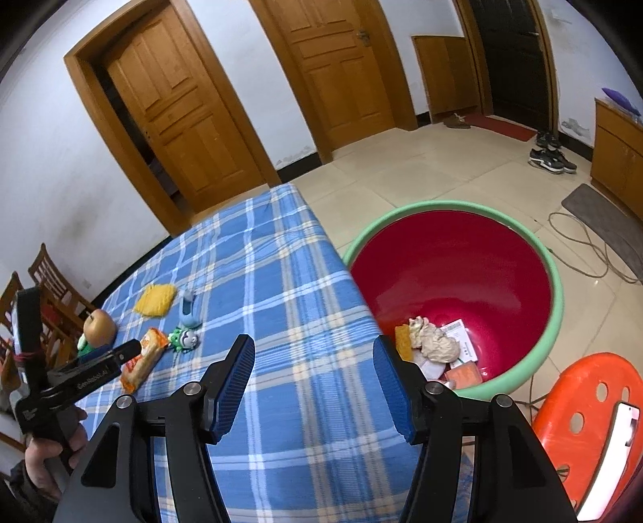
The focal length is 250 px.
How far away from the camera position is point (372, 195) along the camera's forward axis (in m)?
1.315

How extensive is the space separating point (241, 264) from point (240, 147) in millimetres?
1790

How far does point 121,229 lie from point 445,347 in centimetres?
218.2

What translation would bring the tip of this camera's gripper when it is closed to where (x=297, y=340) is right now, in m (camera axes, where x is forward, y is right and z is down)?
(0.077, -0.017, 0.019)

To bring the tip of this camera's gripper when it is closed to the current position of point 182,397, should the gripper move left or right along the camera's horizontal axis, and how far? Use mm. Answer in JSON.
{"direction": "left", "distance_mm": 45}

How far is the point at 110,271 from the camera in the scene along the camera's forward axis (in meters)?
1.677

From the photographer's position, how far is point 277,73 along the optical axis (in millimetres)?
1261

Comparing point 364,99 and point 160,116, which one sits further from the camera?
point 364,99

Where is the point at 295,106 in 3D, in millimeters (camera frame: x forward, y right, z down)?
(1462, -141, -1196)

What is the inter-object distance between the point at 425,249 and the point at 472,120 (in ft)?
7.931

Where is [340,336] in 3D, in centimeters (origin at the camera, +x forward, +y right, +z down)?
(19.4, 2.0, 4.9)

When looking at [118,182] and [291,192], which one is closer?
[291,192]

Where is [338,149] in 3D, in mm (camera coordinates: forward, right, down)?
(1961, 196, -1088)

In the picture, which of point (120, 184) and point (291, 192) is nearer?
point (291, 192)

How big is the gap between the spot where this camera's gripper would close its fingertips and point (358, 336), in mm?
69

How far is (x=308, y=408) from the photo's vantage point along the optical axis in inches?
6.42

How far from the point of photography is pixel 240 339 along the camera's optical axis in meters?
0.108

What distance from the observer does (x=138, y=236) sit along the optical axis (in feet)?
5.335

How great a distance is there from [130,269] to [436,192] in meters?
2.392

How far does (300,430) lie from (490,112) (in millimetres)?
3032

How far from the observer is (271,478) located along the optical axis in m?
0.131

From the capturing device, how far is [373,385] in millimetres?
159

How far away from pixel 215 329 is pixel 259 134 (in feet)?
5.488

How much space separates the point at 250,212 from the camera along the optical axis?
394 mm

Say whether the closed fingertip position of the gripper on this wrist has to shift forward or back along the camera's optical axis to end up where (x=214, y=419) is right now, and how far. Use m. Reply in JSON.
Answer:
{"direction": "back", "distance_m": 0.065}

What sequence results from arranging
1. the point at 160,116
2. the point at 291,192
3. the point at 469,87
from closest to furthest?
1. the point at 291,192
2. the point at 160,116
3. the point at 469,87

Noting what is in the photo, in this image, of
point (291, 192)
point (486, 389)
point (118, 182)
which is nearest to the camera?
point (486, 389)
